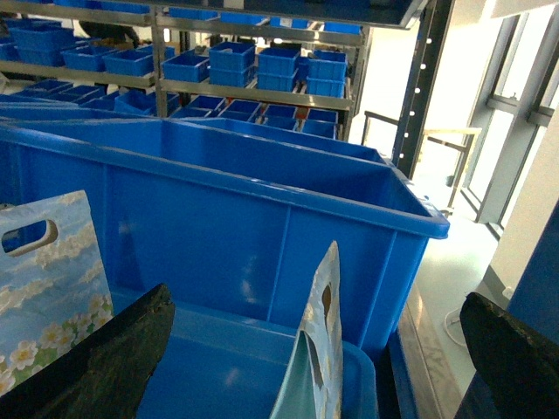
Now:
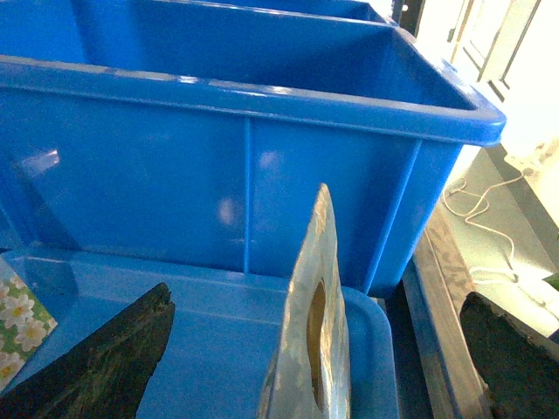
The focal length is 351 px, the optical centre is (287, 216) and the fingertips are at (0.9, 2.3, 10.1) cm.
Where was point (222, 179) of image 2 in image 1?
[262, 249]
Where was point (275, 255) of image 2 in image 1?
[293, 313]
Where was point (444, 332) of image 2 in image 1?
[417, 381]
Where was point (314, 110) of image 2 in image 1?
[330, 205]
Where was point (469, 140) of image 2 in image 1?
[426, 234]
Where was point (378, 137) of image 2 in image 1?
[370, 227]
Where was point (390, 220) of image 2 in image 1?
[378, 287]
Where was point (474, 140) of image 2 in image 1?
[429, 235]
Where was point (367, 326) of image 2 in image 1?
[357, 370]
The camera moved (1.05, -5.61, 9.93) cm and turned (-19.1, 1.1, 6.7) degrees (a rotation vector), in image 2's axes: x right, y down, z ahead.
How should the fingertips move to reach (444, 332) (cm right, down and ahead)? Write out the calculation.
In image 1: (417, 381)
Lens distortion: small
Without the rotation = (417, 381) rotated by (19.1, -1.1, -6.7) degrees = (409, 239)
Parallax in y = 239 − 332 = -93 px
Pixels from centre = 239 − 216 = 23 px
Depth = (focal length × move down − pixels from centre × move ahead) ÷ parallax = (351 × (-5.61) − 23 × 9.93) ÷ (-93) = (-1969.11 − 228.39) ÷ (-93) = -2197.5 ÷ (-93) = 23.6 cm
Right of the camera = (x − centre x) × depth ÷ focal length = (444 − 287) × 23.6 ÷ 351 = 10.6 cm
Down from the camera = (y − centre y) × depth ÷ focal length = (332 − 216) × 23.6 ÷ 351 = 7.8 cm
From the fingertips = (right, down, depth) − fingertips = (10.6, 7.8, 23.6) − (0.9, 2.3, 10.1) = (9.7, 5.5, 13.5) cm
Between the fingers? no
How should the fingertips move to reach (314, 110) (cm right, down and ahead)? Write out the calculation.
In image 1: (330, 205)
Lens distortion: small
Without the rotation = (330, 205) rotated by (19.1, -1.1, -6.7) degrees = (317, 77)
Parallax in y = 77 − 110 = -33 px
Pixels from centre = 77 − 216 = -139 px
Depth = (focal length × move down − pixels from centre × move ahead) ÷ parallax = (351 × (-5.61) − (-139) × 9.93) ÷ (-33) = (-1969.11 − (-1380.27)) ÷ (-33) = -588.84 ÷ (-33) = 17.8 cm
Right of the camera = (x − centre x) × depth ÷ focal length = (314 − 287) × 17.8 ÷ 351 = 1.4 cm
Down from the camera = (y − centre y) × depth ÷ focal length = (110 − 216) × 17.8 ÷ 351 = -5.4 cm
From the fingertips = (right, down, depth) − fingertips = (1.4, -5.4, 17.8) − (0.9, 2.3, 10.1) = (0.5, -7.7, 7.7) cm
Between the fingers? no
